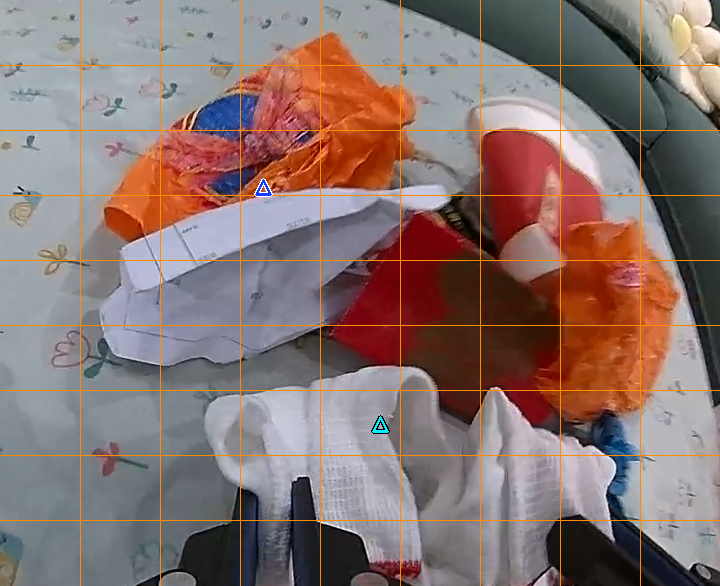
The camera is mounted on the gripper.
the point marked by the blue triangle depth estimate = 7 inches.
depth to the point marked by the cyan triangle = 5 inches.
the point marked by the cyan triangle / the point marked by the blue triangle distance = 4 inches.
